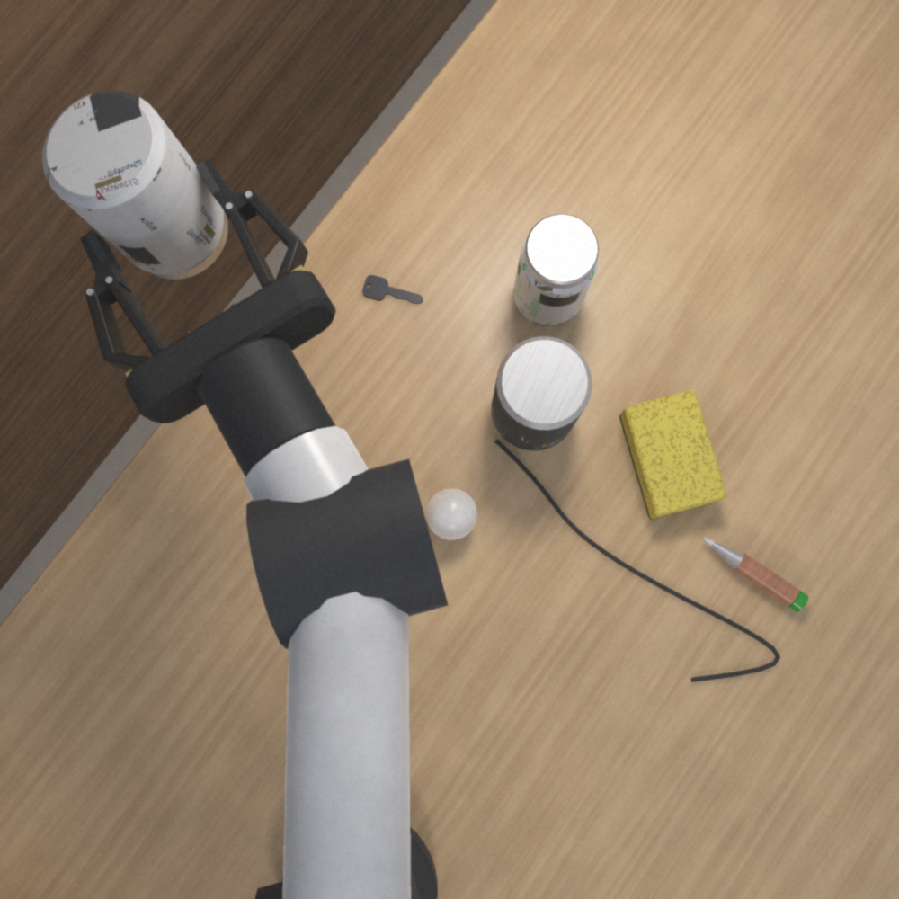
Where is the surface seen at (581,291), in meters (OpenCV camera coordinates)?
(0.106, -0.127, 0.823)

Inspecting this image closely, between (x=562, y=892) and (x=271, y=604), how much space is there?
41.3 cm

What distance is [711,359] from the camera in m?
0.90

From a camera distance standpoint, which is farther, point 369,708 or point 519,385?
point 519,385

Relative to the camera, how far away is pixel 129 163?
63.2 centimetres

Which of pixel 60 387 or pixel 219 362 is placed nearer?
pixel 219 362

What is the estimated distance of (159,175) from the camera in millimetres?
639

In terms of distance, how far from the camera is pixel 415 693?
85.5 cm

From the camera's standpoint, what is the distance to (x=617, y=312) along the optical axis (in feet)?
2.98

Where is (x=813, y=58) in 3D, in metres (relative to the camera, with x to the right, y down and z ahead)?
(0.338, -0.363, 0.948)

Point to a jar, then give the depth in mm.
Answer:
[135,184], 631 mm

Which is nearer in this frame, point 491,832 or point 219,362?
point 219,362

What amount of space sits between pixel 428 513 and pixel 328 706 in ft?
0.97

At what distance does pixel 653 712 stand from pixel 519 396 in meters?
0.29

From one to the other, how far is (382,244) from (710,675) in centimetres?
47.1

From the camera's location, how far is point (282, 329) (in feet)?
2.14

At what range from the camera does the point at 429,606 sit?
0.61 meters

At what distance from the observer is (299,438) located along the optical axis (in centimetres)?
61.6
